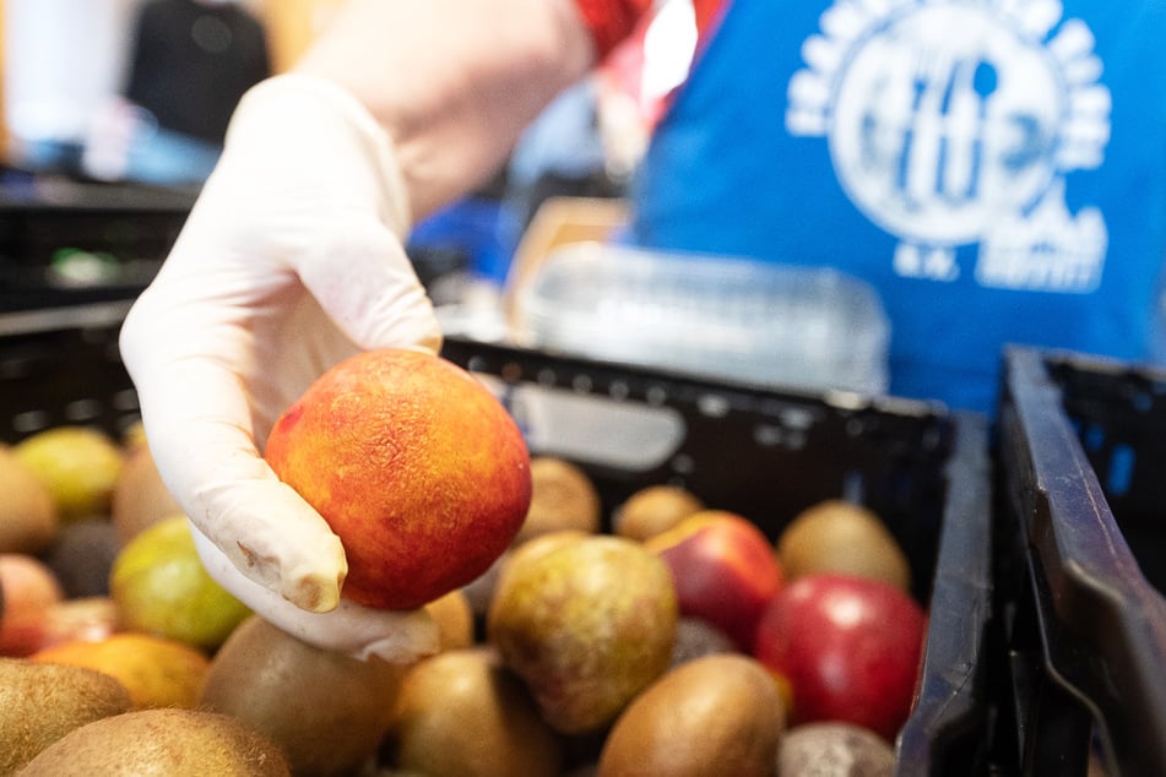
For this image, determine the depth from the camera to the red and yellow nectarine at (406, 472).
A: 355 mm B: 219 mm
A
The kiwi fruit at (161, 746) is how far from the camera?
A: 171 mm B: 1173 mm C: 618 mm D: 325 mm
D
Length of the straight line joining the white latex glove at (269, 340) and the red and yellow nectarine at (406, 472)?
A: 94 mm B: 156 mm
A
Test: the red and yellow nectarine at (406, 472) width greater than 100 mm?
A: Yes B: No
B
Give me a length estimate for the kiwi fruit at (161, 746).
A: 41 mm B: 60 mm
B
